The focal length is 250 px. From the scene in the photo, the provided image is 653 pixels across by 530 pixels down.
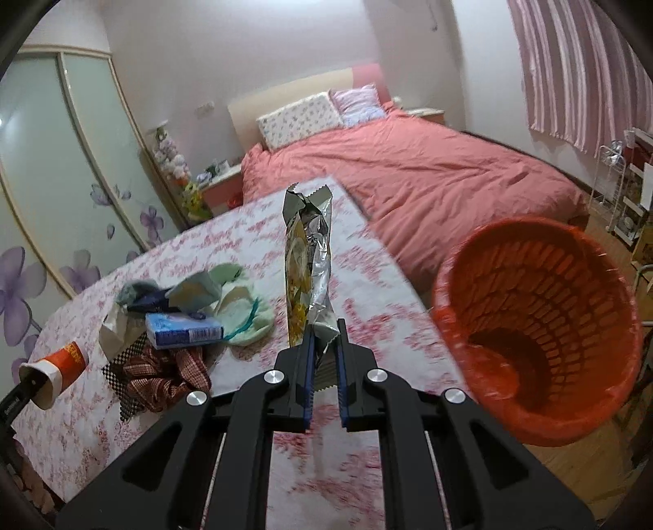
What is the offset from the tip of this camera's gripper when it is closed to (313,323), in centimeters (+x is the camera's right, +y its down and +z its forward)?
(-0.7, -1.3, -2.5)

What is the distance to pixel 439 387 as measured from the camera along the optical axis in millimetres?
151

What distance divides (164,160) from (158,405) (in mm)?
2238

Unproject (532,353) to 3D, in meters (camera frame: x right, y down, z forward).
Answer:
(0.374, 0.159, 0.323)

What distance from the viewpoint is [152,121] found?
1599mm

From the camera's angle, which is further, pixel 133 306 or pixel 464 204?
pixel 464 204

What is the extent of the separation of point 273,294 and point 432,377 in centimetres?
18.1

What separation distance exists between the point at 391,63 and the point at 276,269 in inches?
103.35

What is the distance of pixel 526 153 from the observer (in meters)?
1.76

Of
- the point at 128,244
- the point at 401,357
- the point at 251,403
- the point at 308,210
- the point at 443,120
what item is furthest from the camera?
the point at 443,120

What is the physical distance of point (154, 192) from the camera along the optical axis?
70.30 inches

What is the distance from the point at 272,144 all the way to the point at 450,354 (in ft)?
6.62

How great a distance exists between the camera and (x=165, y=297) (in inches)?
8.87

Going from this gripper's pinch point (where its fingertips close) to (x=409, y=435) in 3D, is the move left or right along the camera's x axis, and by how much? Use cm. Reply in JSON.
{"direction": "right", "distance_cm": 1.9}

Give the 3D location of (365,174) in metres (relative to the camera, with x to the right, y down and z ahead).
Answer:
(0.175, -0.419, 1.090)

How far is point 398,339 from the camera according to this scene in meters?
0.19

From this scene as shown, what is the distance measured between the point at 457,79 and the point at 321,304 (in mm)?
3254

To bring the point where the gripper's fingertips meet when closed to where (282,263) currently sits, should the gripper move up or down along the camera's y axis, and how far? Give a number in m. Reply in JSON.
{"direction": "up", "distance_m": 0.039}

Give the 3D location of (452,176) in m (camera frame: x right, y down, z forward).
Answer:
(0.506, -0.363, 0.883)

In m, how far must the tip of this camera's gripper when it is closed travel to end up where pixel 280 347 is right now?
0.10

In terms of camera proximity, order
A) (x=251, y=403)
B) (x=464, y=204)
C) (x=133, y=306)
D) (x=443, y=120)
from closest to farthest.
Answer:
1. (x=251, y=403)
2. (x=133, y=306)
3. (x=464, y=204)
4. (x=443, y=120)

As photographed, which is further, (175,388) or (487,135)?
(487,135)

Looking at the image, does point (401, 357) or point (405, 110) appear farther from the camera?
point (405, 110)

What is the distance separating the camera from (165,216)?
1908 millimetres

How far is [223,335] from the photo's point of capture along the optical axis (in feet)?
0.77

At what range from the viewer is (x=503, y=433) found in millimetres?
44
